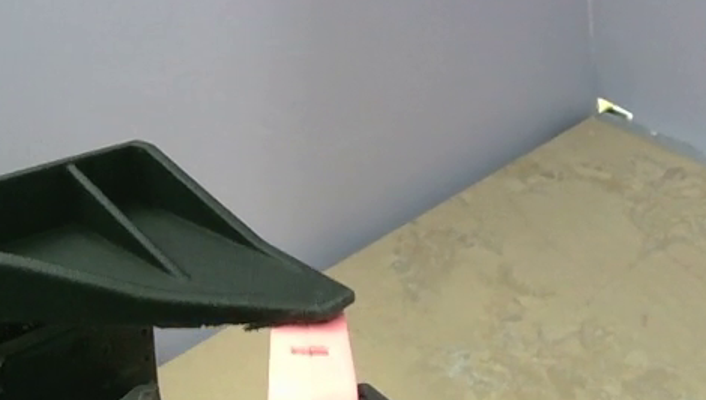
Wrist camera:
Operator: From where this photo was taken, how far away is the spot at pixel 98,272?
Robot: 141 millimetres
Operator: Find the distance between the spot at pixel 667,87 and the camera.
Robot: 791 millimetres
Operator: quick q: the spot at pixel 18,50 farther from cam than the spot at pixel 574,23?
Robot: No
